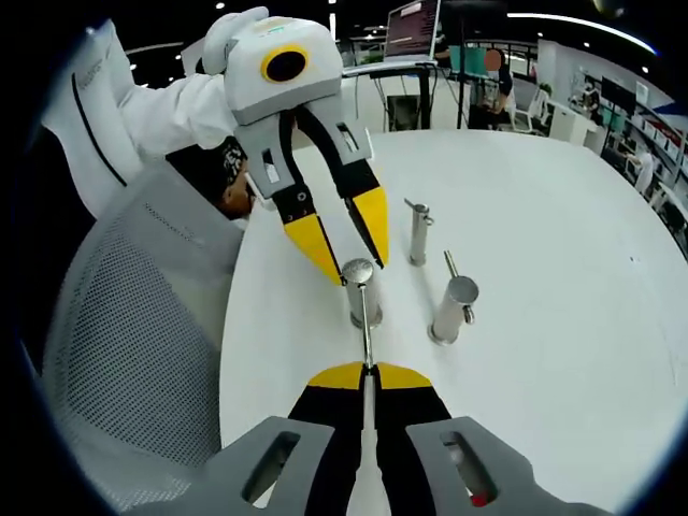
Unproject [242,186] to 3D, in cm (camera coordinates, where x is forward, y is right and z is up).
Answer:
(70.2, -41.1, 27.2)

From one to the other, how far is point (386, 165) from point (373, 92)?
172.3 cm

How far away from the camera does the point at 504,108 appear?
4.621 feet

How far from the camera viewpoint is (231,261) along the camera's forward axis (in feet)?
0.860

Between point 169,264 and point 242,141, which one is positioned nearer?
point 242,141

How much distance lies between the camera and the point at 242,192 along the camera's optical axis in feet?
2.289

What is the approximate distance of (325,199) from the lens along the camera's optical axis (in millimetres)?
310

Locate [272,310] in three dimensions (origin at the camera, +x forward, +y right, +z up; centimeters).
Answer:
(20.3, -8.1, -4.4)

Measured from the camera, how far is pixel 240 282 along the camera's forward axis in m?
0.230

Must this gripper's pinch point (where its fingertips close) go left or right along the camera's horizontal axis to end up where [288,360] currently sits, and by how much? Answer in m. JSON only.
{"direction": "left", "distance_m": 0.061}

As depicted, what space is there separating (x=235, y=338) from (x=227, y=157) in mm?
703

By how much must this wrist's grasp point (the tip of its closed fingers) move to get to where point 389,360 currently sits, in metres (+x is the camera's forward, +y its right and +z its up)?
(0.036, 0.020, -0.012)

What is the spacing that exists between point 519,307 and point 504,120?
2.282 m

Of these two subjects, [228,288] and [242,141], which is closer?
[242,141]

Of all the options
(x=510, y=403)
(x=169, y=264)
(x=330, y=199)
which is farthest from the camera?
(x=330, y=199)

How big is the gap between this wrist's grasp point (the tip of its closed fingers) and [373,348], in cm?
4.5

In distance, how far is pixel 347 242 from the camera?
0.815 ft

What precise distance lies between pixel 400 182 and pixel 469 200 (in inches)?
4.08

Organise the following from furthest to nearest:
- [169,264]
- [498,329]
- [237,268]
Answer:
1. [237,268]
2. [169,264]
3. [498,329]

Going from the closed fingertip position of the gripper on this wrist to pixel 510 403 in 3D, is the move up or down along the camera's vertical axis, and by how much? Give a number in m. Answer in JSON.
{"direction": "down", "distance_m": 0.045}

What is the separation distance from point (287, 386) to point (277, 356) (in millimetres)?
28

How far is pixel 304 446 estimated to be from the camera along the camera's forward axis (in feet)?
0.145

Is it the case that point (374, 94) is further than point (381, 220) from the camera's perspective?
Yes

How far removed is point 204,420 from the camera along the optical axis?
0.163m

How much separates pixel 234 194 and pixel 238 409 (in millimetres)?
705

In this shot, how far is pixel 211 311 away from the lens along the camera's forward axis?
0.707ft

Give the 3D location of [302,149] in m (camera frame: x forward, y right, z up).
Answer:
(0.458, -0.126, 0.255)
